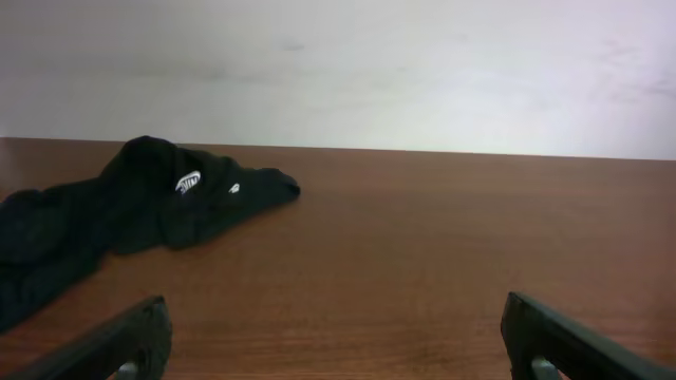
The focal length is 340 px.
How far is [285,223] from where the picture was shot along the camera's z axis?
16.25 inches

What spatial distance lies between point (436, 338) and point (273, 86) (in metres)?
0.451

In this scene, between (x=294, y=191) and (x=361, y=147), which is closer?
(x=294, y=191)

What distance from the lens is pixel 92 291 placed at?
307 millimetres

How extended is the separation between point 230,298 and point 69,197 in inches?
8.57

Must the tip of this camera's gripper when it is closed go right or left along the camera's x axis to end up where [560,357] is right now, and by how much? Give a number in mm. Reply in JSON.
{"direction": "right", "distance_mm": 48}

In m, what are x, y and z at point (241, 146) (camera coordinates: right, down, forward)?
(-0.171, -0.078, 0.601)

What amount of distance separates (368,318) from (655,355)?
9.50 inches

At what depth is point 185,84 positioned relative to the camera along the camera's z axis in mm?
560

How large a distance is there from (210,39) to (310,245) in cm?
36.9

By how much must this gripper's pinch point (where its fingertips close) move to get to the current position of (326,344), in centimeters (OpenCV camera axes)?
(-0.9, 9.1, 18.0)

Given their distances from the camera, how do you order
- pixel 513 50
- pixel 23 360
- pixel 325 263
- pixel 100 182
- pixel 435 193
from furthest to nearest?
pixel 513 50 > pixel 435 193 > pixel 100 182 > pixel 325 263 > pixel 23 360

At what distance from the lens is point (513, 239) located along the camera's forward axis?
412 mm

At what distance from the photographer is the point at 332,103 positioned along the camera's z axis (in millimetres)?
586

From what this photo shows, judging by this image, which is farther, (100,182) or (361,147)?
(361,147)

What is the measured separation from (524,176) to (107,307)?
0.584 m

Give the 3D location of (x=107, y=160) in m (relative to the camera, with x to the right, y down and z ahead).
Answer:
(-0.360, -0.046, 0.529)

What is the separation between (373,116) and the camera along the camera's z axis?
60.0cm

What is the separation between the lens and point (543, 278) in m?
0.356

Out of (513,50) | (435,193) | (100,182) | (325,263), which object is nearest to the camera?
(325,263)

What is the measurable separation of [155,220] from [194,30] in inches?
12.16

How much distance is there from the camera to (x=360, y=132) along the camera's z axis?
61.3cm

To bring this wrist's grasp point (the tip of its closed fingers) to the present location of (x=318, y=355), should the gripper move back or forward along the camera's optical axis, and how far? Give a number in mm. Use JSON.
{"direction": "forward", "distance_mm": 172}

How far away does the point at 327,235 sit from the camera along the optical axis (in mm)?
397

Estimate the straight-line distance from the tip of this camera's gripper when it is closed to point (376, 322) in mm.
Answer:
221

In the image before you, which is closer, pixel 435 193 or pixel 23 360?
pixel 23 360

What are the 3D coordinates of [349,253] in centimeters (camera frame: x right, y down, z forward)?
(1.1, 6.8, 37.2)
